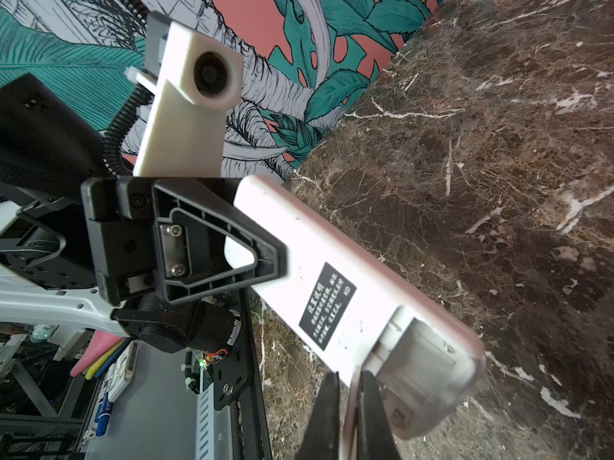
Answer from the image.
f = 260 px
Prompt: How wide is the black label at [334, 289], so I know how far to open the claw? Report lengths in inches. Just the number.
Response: 0.7

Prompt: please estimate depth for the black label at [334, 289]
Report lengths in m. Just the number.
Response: 0.109

